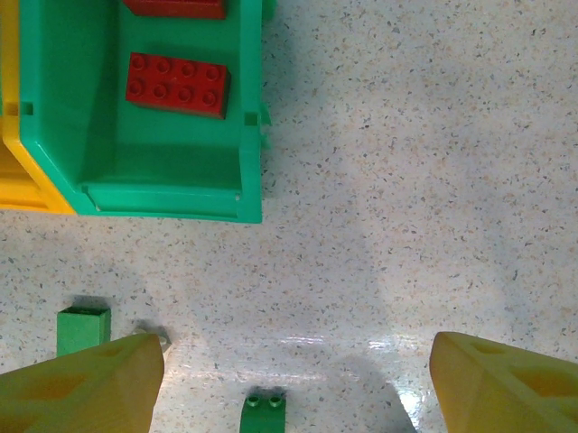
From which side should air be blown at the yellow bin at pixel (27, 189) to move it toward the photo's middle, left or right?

left

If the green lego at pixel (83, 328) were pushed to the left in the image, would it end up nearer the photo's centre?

no

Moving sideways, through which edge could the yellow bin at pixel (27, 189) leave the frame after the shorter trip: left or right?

left

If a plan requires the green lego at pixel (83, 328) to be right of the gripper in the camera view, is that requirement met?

no

